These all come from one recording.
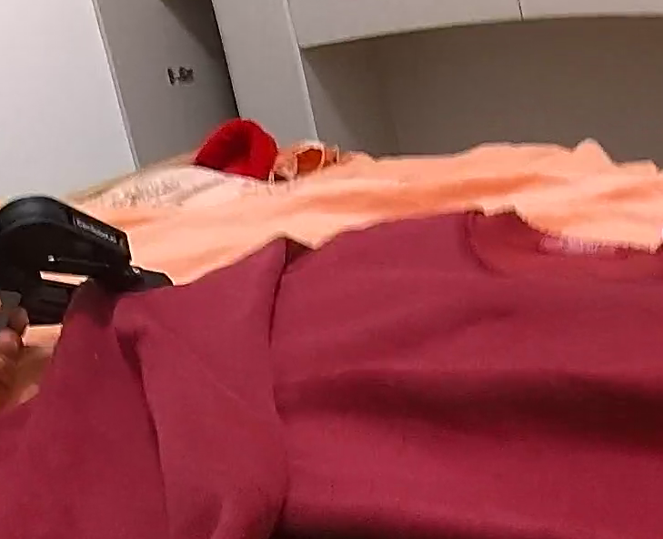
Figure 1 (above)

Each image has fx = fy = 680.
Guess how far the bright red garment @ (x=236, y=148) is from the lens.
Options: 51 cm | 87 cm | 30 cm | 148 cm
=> 148 cm
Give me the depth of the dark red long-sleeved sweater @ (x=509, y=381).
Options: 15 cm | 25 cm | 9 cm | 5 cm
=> 25 cm
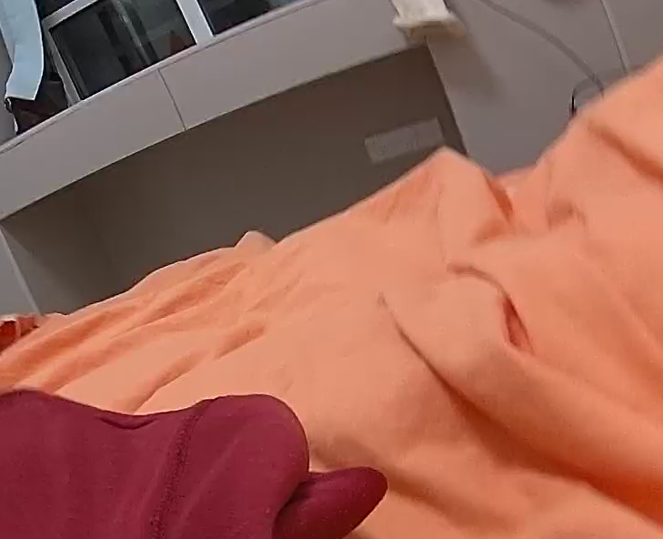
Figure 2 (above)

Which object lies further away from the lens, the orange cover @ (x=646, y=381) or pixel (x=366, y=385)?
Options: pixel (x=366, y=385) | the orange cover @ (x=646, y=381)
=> pixel (x=366, y=385)
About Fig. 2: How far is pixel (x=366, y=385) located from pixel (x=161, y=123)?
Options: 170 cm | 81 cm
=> 170 cm
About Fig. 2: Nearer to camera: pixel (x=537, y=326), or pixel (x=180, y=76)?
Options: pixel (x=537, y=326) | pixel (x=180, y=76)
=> pixel (x=537, y=326)
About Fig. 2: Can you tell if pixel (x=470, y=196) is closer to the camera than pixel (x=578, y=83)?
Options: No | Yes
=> Yes
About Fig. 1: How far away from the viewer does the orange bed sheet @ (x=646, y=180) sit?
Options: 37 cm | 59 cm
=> 59 cm
